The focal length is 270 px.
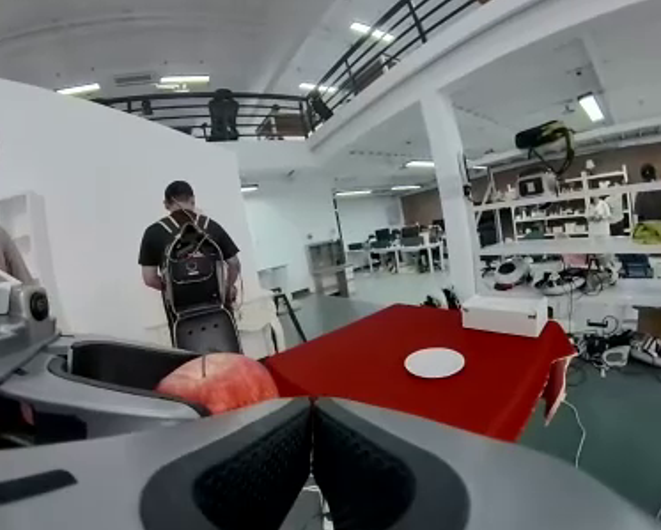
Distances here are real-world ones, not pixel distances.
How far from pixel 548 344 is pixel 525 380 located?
0.207 m

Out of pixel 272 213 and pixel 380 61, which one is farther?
pixel 272 213

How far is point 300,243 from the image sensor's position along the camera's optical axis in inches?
216.55

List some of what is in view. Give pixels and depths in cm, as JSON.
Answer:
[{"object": "small white plate", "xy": [435, 362], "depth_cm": 66.0}]

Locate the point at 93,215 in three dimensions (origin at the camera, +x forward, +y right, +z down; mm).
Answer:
(1478, -1647, -360)

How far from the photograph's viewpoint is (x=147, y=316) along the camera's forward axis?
5.482ft

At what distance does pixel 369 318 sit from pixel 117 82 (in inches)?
286.80

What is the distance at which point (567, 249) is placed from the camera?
1756 mm

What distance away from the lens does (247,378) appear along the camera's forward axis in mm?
140

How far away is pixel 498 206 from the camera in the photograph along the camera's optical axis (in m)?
2.185

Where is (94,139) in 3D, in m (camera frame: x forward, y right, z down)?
(1.492, -1.738, -0.955)

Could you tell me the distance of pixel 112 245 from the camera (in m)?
1.545

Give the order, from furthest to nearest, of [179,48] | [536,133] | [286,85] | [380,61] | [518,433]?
[286,85]
[179,48]
[380,61]
[536,133]
[518,433]

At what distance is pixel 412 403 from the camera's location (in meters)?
0.523

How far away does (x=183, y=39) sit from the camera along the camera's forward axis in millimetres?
4224

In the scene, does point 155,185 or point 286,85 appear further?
point 286,85

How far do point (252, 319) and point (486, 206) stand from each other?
2296 millimetres

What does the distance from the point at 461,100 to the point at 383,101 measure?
1113mm
